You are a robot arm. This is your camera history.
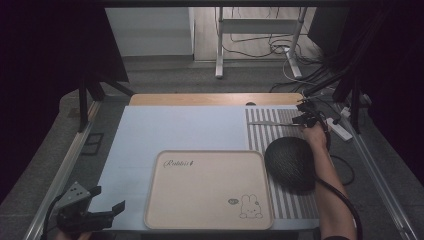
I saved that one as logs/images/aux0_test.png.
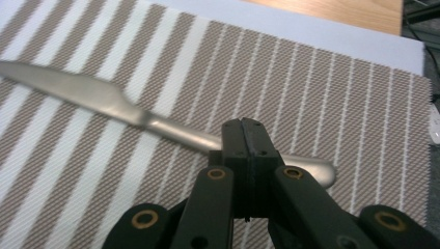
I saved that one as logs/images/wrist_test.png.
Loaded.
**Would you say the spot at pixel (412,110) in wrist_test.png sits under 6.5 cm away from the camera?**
nope

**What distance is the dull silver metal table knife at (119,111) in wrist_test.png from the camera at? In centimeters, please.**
13.6

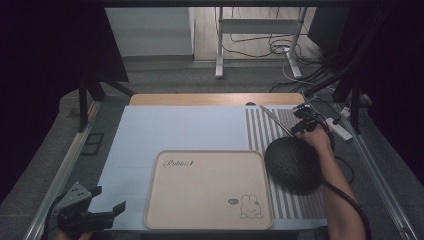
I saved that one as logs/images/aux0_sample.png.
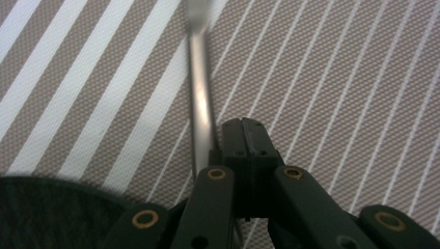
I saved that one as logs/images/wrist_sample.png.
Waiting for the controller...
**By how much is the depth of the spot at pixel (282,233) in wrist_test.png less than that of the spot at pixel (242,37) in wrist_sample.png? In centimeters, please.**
4.7

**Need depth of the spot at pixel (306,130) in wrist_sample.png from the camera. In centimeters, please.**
11.1

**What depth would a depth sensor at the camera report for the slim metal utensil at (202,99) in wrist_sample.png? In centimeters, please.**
11.0

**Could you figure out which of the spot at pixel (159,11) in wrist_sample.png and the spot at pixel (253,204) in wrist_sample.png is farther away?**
spot at pixel (159,11) in wrist_sample.png

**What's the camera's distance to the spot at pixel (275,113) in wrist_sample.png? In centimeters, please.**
11.2

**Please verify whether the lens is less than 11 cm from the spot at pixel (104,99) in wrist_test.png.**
nope

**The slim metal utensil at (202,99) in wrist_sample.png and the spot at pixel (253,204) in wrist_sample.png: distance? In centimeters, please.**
5.5

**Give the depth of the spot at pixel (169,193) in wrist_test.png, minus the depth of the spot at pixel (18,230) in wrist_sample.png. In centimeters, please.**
3.3

